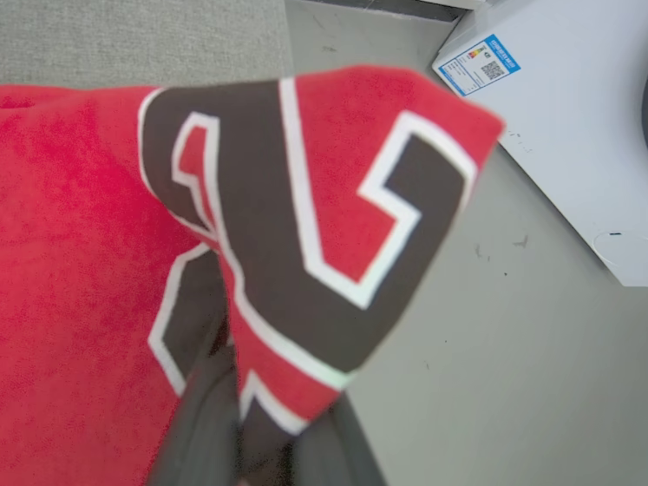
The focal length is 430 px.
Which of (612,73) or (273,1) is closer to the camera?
(273,1)

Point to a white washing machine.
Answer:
[579, 139]

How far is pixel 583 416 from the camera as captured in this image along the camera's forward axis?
86.3cm

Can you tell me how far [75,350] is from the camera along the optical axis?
126 mm

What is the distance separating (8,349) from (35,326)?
1.1 centimetres

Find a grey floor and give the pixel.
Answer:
(526,408)

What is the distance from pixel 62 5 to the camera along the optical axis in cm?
17.3

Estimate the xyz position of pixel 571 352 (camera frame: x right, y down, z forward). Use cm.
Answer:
(47.0, 21.2, 87.9)

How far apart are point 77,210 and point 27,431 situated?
0.237ft

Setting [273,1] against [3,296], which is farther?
[273,1]

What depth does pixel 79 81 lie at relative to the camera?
0.17 meters

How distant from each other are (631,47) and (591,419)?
0.65 metres

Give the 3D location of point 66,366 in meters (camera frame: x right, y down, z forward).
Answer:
(-0.083, 0.040, 0.124)

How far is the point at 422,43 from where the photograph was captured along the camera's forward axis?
827mm

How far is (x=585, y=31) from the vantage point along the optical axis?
2.295 ft

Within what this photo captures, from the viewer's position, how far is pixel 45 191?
126mm

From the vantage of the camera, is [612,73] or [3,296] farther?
[612,73]

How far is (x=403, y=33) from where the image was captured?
80.8cm

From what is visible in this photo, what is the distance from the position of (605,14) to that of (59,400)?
2.678ft
